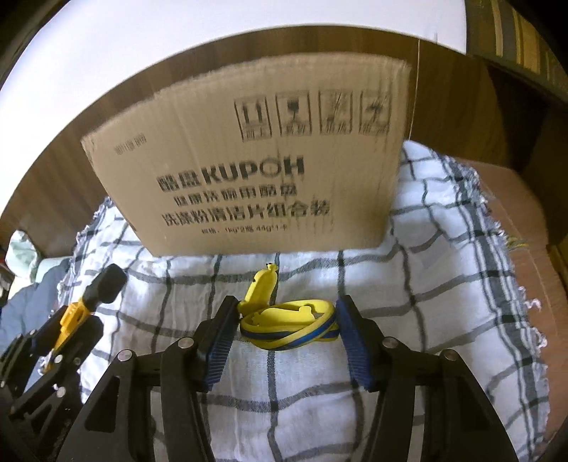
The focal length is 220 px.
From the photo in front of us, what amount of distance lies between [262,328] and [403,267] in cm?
12.6

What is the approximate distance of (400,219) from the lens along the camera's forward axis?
7.76 inches

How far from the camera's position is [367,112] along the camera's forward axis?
0.09 metres

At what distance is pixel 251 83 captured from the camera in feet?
0.28

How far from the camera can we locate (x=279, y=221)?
15.9cm

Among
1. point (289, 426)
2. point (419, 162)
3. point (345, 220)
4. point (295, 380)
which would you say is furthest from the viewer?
point (419, 162)

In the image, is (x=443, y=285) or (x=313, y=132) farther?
(x=443, y=285)

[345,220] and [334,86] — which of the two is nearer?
[334,86]

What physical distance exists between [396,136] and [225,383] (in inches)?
7.66

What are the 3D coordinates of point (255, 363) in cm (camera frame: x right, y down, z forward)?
(-2.3, 8.5, 13.9)

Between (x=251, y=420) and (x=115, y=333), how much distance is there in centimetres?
15.8

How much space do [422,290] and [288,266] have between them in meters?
0.12

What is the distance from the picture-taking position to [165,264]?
0.648 feet

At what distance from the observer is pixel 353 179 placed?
0.415 ft

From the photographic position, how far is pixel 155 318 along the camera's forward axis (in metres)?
0.17

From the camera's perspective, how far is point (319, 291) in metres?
0.17

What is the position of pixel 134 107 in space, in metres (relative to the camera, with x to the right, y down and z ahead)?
(-0.091, -0.081, 0.087)
